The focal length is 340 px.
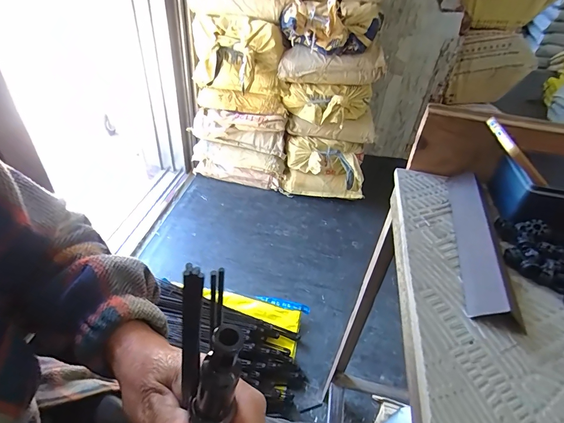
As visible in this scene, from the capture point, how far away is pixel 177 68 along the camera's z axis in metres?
1.541

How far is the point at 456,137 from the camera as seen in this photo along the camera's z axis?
0.455m

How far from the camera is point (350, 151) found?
1.669 metres

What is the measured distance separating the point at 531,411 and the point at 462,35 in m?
1.967

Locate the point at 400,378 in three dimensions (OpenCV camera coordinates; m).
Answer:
(0.391, 0.549, 1.113)

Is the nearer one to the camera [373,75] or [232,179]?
[373,75]

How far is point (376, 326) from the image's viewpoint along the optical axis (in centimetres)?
123.1

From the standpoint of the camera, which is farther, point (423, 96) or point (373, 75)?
point (423, 96)

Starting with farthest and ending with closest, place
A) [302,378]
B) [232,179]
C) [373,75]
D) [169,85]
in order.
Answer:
1. [232,179]
2. [169,85]
3. [373,75]
4. [302,378]

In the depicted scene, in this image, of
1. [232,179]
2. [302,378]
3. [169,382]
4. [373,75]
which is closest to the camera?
[169,382]

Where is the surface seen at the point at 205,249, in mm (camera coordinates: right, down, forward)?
(-328, 162, 1446)

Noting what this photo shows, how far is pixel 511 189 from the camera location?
17.04 inches

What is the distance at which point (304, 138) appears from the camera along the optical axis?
161.5cm

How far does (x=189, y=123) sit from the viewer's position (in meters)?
1.680

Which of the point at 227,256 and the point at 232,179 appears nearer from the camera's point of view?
the point at 227,256

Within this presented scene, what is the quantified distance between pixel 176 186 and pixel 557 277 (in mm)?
1781

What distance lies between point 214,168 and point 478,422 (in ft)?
5.533

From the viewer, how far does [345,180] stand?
168.0cm

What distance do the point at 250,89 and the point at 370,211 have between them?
81.9 cm

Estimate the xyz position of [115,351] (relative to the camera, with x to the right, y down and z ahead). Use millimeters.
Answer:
(-118, 100, 241)

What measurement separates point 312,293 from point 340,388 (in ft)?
1.422

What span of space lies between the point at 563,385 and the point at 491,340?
0.057m

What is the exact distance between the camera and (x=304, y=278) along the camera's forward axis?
4.410 ft
